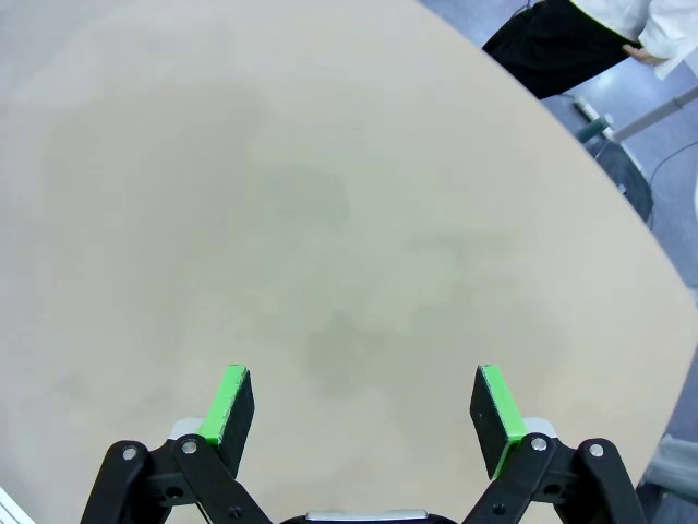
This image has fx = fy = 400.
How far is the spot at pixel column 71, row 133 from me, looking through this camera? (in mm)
256 mm.
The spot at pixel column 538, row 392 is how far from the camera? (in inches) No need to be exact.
12 in.
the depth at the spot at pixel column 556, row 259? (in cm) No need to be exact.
32 cm.
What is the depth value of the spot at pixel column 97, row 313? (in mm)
245 mm.
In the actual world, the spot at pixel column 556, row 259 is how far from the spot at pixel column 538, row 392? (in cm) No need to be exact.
12 cm.
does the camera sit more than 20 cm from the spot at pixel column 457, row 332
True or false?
True.
